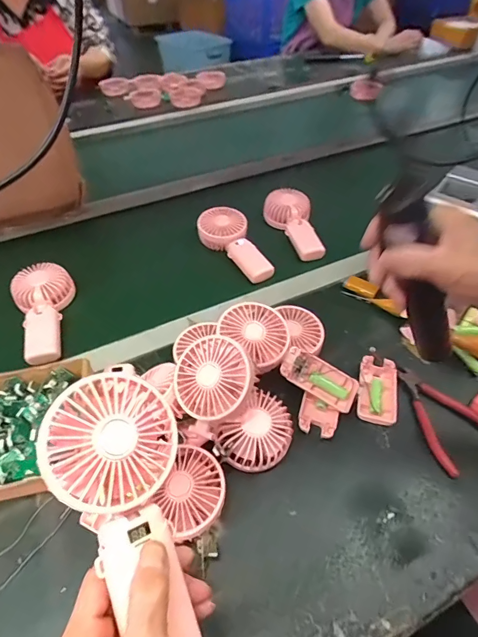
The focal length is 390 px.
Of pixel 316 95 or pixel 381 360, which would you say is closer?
pixel 381 360

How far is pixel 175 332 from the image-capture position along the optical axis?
1.879 ft

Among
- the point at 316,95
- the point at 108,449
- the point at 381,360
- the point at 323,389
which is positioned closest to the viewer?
the point at 108,449

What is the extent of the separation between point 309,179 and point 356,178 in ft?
0.388

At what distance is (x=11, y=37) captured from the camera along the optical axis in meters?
1.188

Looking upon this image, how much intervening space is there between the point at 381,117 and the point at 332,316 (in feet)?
3.254

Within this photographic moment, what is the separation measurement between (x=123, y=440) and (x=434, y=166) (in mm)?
1148

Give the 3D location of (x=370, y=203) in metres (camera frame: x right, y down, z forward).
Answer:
(0.344, -0.302, 1.026)

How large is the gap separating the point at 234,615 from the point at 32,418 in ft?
0.994

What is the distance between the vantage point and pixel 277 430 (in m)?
0.429

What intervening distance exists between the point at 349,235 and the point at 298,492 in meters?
0.851

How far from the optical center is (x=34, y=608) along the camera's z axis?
0.360 metres

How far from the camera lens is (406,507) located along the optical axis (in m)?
0.419

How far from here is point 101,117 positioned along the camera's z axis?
3.660 ft

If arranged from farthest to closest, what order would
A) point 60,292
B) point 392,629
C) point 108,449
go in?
point 60,292
point 392,629
point 108,449

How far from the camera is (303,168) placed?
0.921 m

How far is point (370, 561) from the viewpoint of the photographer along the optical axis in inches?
15.16

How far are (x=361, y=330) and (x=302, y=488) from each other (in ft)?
0.906

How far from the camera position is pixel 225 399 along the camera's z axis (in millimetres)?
393

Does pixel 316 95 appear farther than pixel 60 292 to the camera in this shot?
Yes

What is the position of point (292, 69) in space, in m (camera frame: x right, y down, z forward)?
(0.184, -0.856, 1.347)

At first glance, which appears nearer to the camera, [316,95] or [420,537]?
[420,537]

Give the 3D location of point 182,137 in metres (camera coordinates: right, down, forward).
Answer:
(-0.178, -0.570, 1.237)
